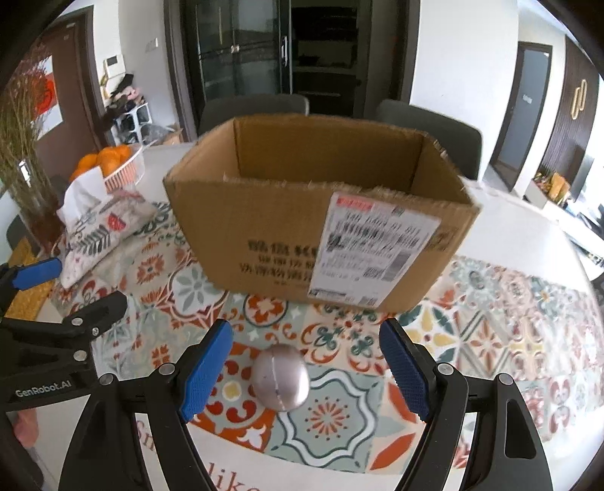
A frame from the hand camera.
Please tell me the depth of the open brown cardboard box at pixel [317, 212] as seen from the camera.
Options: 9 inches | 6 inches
6 inches
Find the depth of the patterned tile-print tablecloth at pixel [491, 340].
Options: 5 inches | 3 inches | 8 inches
8 inches
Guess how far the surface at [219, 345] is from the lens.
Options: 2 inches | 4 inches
4 inches
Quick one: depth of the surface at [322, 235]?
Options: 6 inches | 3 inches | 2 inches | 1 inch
6 inches
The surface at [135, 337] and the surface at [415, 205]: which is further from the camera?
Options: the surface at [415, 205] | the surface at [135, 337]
the surface at [135, 337]
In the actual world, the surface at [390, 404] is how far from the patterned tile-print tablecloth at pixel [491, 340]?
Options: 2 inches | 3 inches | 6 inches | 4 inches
6 inches
